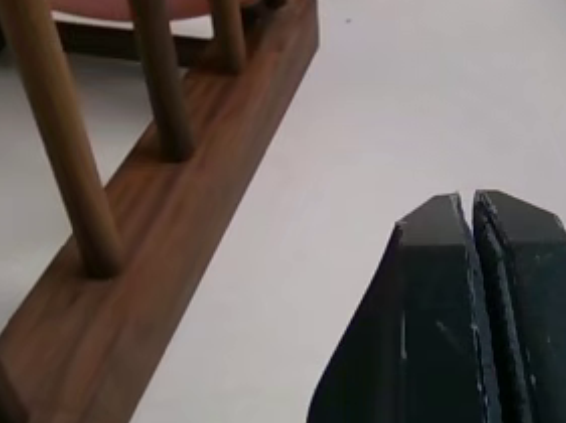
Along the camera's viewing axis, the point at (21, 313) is 16.3 cm out.
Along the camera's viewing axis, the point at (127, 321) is 16.2 cm out.
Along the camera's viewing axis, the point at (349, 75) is 24.9 cm out.
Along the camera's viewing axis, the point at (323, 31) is 26.8 cm out.
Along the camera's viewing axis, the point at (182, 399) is 16.9 cm out.
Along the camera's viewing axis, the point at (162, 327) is 17.4 cm out.
